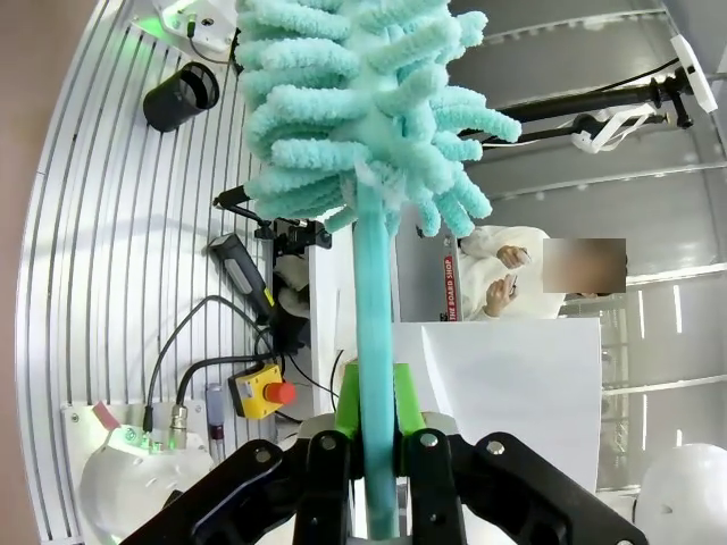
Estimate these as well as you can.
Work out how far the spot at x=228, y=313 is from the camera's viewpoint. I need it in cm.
68.4 cm
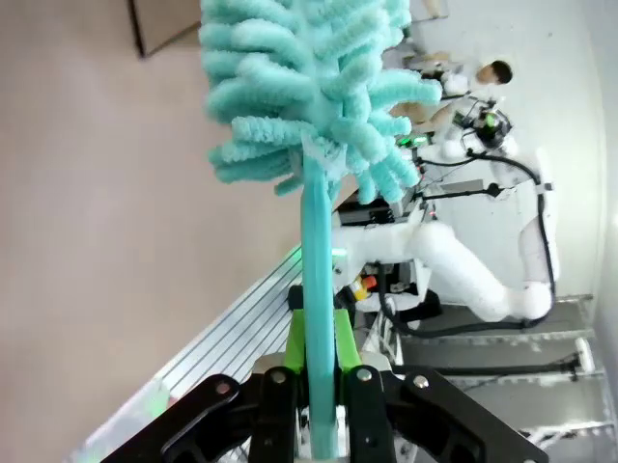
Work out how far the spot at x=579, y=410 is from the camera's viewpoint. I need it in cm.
221.1 cm
